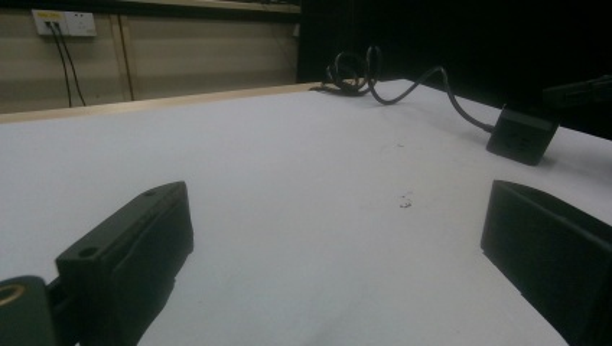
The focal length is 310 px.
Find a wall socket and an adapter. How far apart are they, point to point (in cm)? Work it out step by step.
Wall socket: pixel (64, 23), depth ~ 108.8 cm
Adapter: pixel (521, 134), depth ~ 36.3 cm
Offset across the image ~ 119.8 cm
Depth offset = 108.8 - 36.3 = 72.5 cm
Straight-line distance = sqrt(offset across the image**2 + depth offset**2) = sqrt(119.8**2 + 72.5**2) = 140.0 cm
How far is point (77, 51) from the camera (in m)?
1.151
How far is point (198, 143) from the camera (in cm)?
32.3
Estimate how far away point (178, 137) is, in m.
0.328
